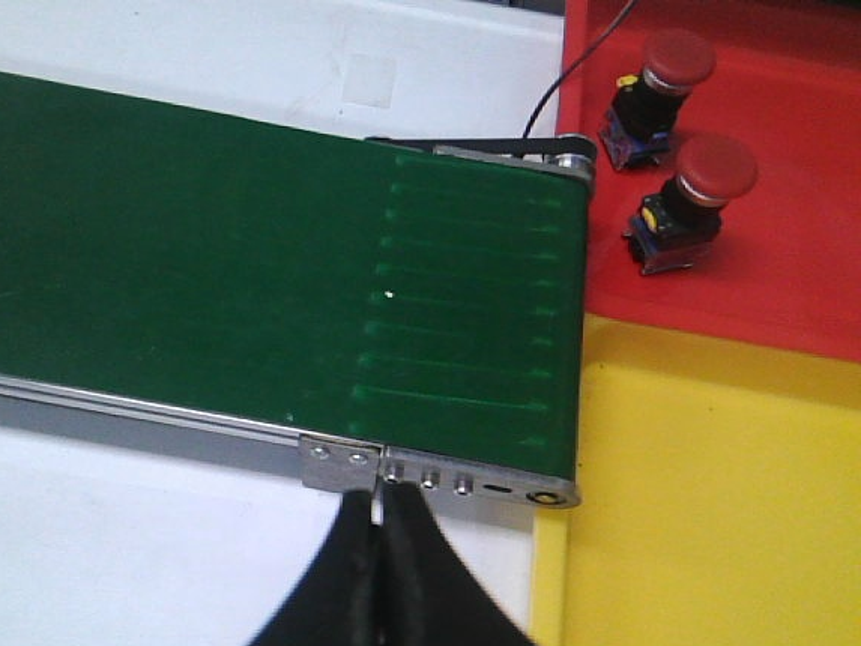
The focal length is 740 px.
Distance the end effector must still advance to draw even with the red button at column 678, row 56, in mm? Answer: Around 317 mm to go.
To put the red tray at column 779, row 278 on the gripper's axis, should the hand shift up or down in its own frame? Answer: Move down.
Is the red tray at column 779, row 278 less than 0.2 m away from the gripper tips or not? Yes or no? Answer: no
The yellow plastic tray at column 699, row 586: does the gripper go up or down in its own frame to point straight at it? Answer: Shift down.
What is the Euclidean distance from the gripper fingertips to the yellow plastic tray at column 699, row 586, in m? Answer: Around 0.280 m, I'd say.
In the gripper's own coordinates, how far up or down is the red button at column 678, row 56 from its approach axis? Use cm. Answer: Shift 7.4 cm up.
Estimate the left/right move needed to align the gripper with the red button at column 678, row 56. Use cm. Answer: 15.2 cm to the right, roughly.
